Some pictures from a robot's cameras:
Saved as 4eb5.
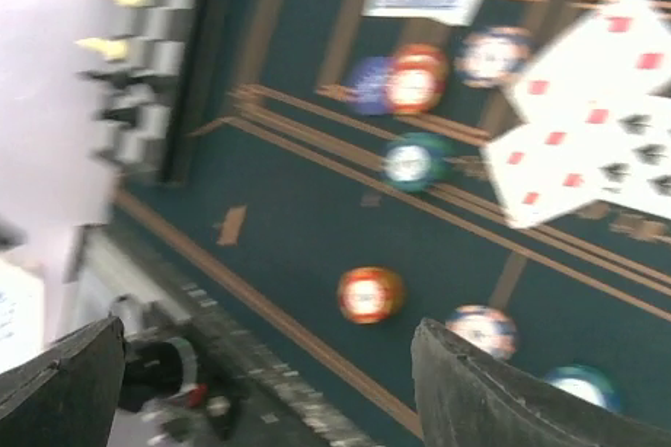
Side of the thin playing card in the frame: right.
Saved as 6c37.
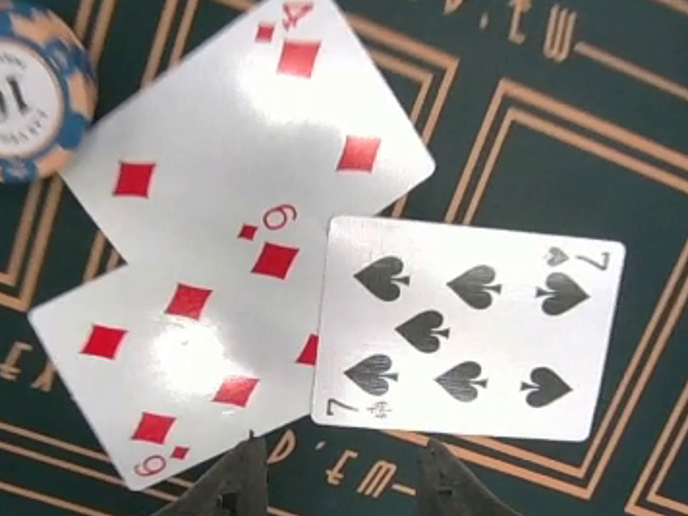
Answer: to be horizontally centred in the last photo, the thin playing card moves left.
